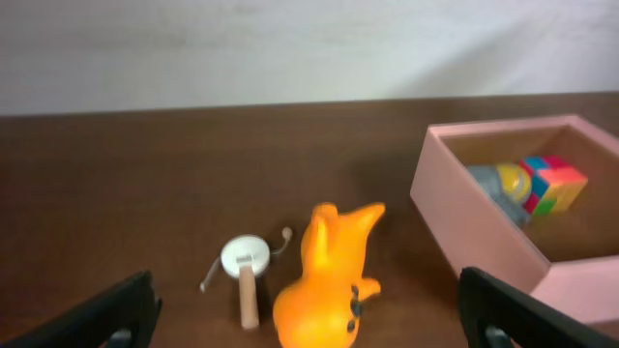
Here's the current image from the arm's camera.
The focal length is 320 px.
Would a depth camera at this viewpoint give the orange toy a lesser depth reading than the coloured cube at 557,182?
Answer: yes
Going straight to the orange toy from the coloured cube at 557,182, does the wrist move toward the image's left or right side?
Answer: left
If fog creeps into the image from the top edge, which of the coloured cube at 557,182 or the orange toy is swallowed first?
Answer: the coloured cube
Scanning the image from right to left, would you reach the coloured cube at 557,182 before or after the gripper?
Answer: before
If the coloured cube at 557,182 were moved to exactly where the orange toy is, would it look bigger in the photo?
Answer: yes
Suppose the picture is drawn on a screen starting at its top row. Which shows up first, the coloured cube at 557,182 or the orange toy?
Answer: the coloured cube
